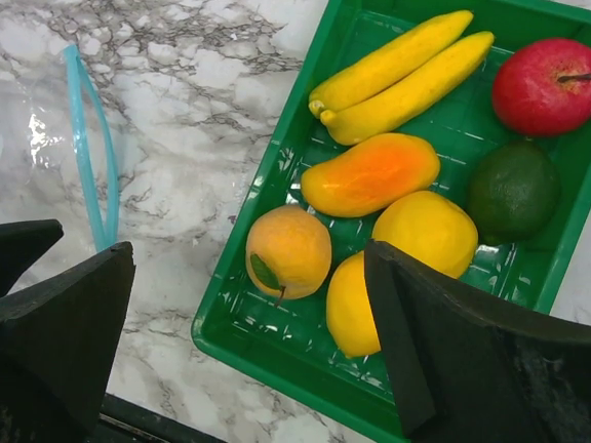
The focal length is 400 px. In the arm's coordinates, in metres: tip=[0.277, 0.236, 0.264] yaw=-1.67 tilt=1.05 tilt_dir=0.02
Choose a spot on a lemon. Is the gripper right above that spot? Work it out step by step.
Lemon: pixel (423, 225)
Spot straight below the gripper: (304, 259)
Offset right in the image: about 0.090 m
Offset up in the image: about 0.024 m
Image right, in the arm's axes = (cos(yaw), sin(yaw)) = (cos(-1.67), sin(-1.67)) = (-0.099, -0.995)
Image up, in the arm's axes = (-sin(yaw), cos(yaw)) = (0.995, -0.099)
Move = offset right * image right + offset up * image up = 0.090 * (-0.099, -0.995) + 0.024 * (0.995, -0.099) = (0.015, -0.092) m
New position = tip + move = (0.277, 0.236) + (0.015, -0.092) = (0.292, 0.144) m
Distance to move = sqrt(0.015^2 + (-0.092)^2) = 0.093 m
Lined up (within 0.02 m)? 0.093 >= 0.02, so no
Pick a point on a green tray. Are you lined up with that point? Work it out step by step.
Green tray: pixel (281, 346)
Spot straight below the gripper: (304, 259)
Offset right in the image: about -0.032 m
Offset up in the image: about -0.080 m
Image right, in the arm's axes = (cos(yaw), sin(yaw)) = (cos(-1.67), sin(-1.67)) = (-0.099, -0.995)
Image up, in the arm's axes = (-sin(yaw), cos(yaw)) = (0.995, -0.099)
Move = offset right * image right + offset up * image up = -0.032 * (-0.099, -0.995) + (-0.080) * (0.995, -0.099) = (-0.076, 0.040) m
New position = tip + move = (0.277, 0.236) + (-0.076, 0.040) = (0.201, 0.276) m
Distance to move = sqrt((-0.076)^2 + 0.040^2) = 0.086 m
Lined up (within 0.02 m)? 0.086 >= 0.02, so no
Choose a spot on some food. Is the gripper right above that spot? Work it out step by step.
Food: pixel (389, 166)
Spot straight below the gripper: (304, 259)
Offset right in the image: about 0.070 m
Offset up in the image: about 0.074 m
Image right, in the arm's axes = (cos(yaw), sin(yaw)) = (cos(-1.67), sin(-1.67)) = (-0.099, -0.995)
Image up, in the arm's axes = (-sin(yaw), cos(yaw)) = (0.995, -0.099)
Move = offset right * image right + offset up * image up = 0.070 * (-0.099, -0.995) + 0.074 * (0.995, -0.099) = (0.067, -0.077) m
New position = tip + move = (0.277, 0.236) + (0.067, -0.077) = (0.344, 0.159) m
Distance to move = sqrt(0.067^2 + (-0.077)^2) = 0.102 m
Lined up (within 0.02 m)? 0.102 >= 0.02, so no
